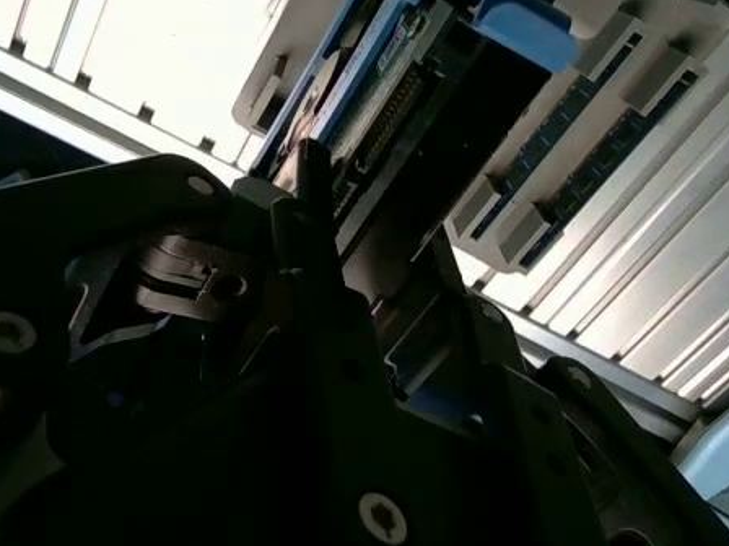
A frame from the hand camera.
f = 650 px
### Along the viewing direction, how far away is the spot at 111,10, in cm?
33.6 cm.

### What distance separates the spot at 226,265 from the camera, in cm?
10.9 cm.

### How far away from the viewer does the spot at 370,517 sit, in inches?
2.6 in.

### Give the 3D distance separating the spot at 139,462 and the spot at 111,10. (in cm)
33.7 cm.

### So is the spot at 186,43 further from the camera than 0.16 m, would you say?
Yes.

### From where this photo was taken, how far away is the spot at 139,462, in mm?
66 mm.

